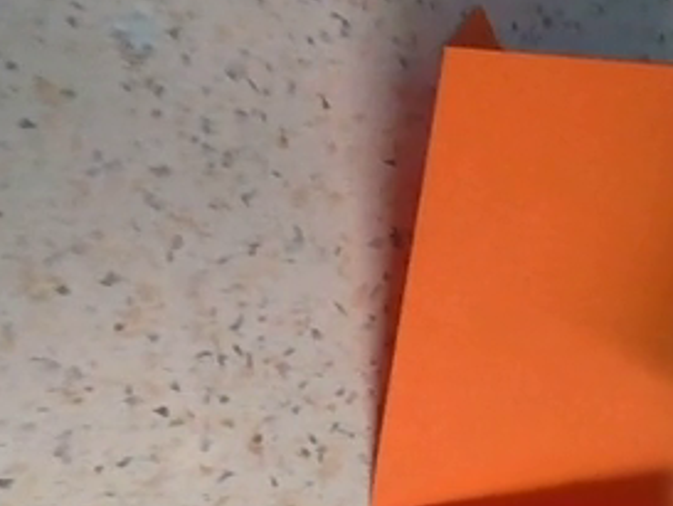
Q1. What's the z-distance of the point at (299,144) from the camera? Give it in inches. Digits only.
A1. 7.3

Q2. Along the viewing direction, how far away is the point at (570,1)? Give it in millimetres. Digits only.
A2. 234

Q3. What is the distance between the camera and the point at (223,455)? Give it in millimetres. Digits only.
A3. 181

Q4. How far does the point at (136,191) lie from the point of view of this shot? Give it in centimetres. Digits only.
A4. 16.3

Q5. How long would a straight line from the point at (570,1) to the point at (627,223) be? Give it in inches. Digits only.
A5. 2.3

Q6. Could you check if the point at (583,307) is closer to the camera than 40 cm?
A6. yes

